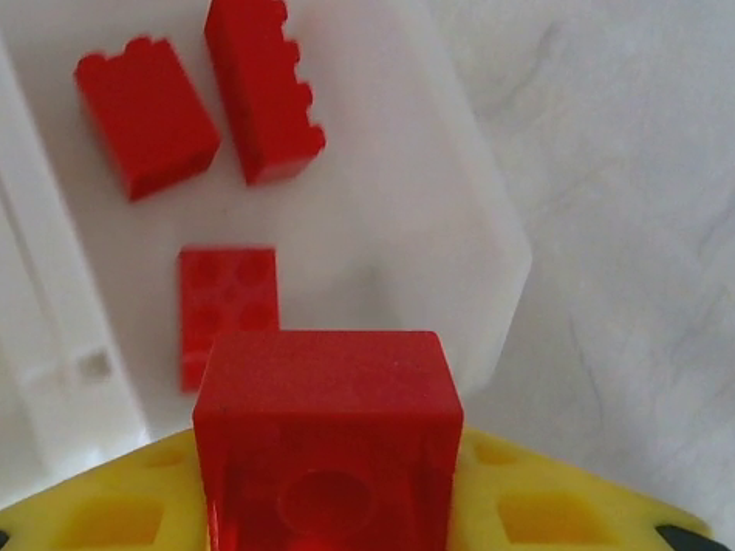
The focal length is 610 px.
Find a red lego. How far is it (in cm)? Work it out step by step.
Pixel: (328, 432)
Opposite edges: (201, 467), (454, 467)
Size in the image = 454 - 201 = 253 px
True size: about 2.9 cm
Depth = focal length * true size / size in the image = 610 * 2.9 / 253 = 7.0 cm
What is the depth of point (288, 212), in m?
0.229
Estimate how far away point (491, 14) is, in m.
0.275
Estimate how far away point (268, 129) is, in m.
0.200
